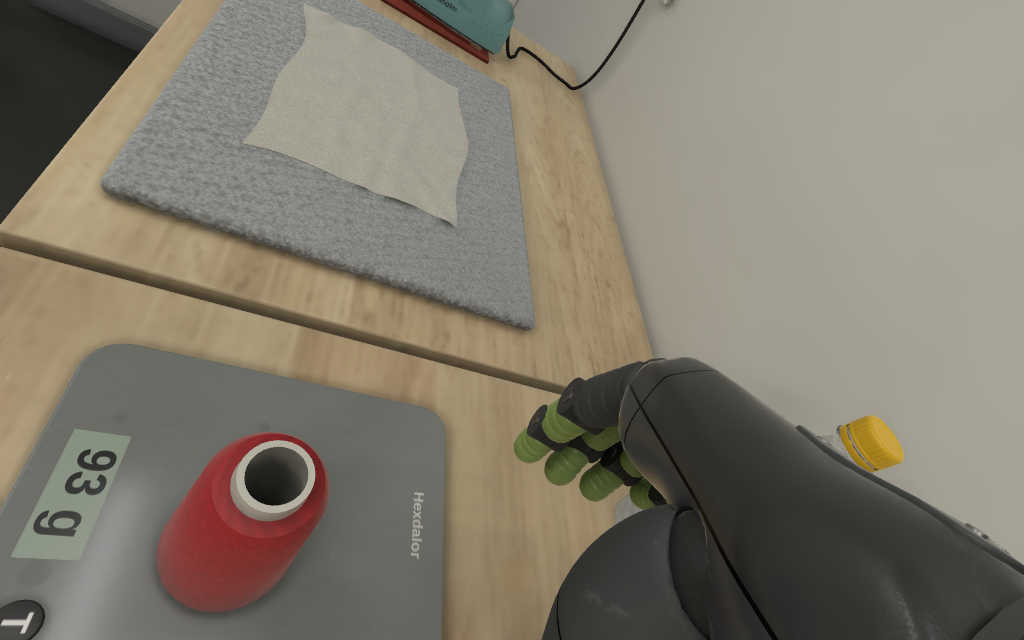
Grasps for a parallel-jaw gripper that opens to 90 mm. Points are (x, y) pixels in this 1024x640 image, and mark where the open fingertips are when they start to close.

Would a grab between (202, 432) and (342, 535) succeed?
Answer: Yes

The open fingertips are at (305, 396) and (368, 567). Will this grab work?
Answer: No

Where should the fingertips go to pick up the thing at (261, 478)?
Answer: [[168, 470], [329, 548]]

